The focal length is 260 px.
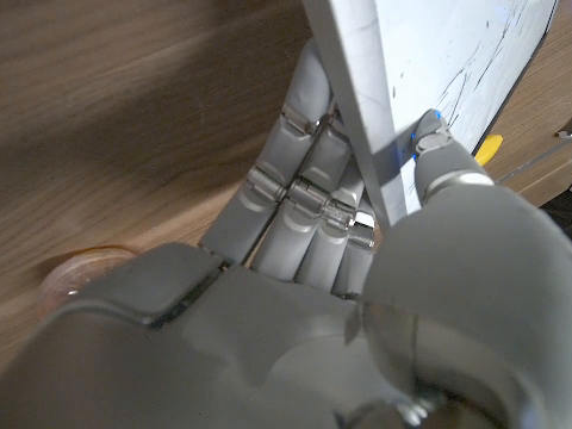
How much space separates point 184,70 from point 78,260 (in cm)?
15.6

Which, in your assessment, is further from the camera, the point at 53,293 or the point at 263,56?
the point at 53,293

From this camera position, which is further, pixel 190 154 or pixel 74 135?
pixel 190 154

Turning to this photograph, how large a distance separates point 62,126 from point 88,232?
81 mm

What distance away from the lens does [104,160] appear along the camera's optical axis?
0.642 ft

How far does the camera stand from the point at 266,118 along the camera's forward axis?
0.212 m

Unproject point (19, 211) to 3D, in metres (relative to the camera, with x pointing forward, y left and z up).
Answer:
(0.201, 0.168, 0.001)

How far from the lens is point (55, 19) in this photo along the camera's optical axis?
0.147m

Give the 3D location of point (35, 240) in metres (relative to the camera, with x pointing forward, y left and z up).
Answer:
(0.218, 0.173, -0.017)

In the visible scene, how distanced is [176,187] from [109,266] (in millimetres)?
78

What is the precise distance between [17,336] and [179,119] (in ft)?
0.797

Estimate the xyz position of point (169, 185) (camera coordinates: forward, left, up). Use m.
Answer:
(0.223, 0.087, 0.020)

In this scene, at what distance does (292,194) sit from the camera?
0.323 ft

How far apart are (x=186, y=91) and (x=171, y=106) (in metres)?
0.014

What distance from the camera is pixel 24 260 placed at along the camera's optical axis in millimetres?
225

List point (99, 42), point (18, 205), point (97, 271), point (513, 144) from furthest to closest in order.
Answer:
point (513, 144) → point (97, 271) → point (18, 205) → point (99, 42)

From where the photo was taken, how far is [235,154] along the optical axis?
22.3 centimetres

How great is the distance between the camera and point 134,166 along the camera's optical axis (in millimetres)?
205

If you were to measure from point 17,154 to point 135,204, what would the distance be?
0.210 feet

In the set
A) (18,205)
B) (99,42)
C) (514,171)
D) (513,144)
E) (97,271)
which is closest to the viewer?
(99,42)

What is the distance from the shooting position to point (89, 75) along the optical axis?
0.164 m

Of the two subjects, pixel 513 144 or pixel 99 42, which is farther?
pixel 513 144

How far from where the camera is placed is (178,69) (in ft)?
0.571
